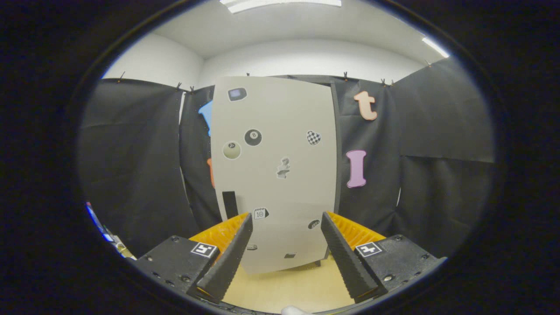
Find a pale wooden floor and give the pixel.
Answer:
(288,291)

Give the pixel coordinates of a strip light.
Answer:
(284, 1)

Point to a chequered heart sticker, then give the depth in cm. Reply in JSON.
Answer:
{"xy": [313, 137], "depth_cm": 38.7}

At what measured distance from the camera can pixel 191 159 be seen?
0.951 meters

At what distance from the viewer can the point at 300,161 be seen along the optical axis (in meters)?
0.384

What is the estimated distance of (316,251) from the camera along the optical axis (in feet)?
1.497

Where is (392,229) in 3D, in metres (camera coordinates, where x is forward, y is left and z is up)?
(0.859, -0.957, -0.677)

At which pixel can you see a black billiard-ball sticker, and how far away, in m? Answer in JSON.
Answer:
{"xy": [253, 137], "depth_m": 0.337}

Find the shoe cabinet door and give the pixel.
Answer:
(275, 175)

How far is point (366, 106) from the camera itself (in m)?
0.856

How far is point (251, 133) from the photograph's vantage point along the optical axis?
335 millimetres

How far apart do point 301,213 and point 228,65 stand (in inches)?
60.79

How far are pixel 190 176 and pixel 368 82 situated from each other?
65.75 inches

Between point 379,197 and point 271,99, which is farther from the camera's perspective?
point 379,197

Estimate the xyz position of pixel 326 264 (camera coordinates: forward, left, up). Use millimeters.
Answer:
(545, -222, -614)

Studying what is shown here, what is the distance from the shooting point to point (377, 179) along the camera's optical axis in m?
0.892

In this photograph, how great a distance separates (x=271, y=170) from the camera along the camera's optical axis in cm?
36.1

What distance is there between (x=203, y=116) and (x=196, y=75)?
0.672 metres

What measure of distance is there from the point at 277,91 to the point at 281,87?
0.061 ft

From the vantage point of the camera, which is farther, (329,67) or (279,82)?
(329,67)

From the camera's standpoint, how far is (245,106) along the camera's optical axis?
321 mm

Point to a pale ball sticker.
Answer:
(232, 150)

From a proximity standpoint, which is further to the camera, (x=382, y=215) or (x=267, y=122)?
(x=382, y=215)
